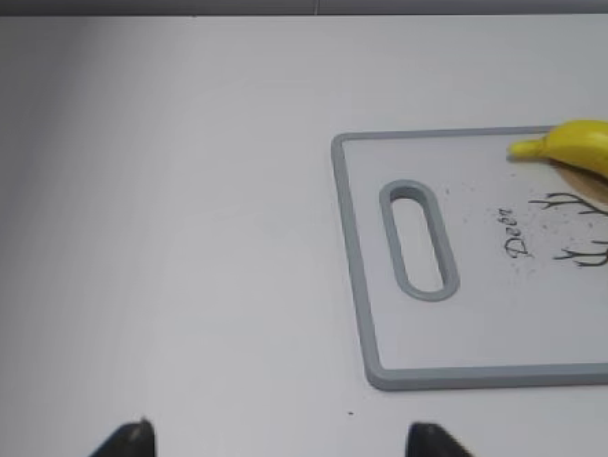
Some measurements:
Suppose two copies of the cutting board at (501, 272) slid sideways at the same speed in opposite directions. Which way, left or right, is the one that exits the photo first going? Right.
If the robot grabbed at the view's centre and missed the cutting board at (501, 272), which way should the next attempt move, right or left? Right.
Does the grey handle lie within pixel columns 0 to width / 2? No.
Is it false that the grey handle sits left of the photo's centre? Yes.
